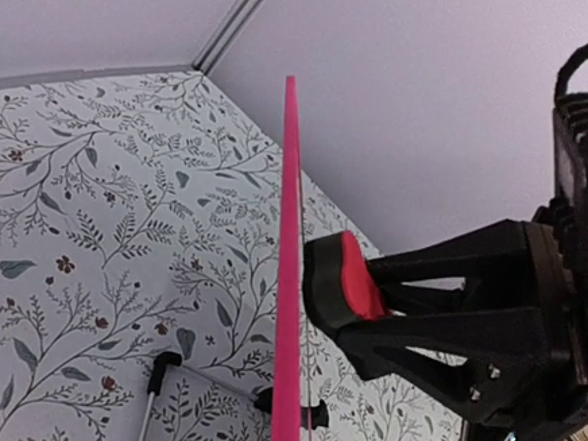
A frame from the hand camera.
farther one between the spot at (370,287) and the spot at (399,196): The spot at (399,196).
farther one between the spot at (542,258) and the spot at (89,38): The spot at (89,38).
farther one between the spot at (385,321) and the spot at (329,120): The spot at (329,120).
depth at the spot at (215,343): 0.408 meters.
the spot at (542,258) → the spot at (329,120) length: 0.655 meters.
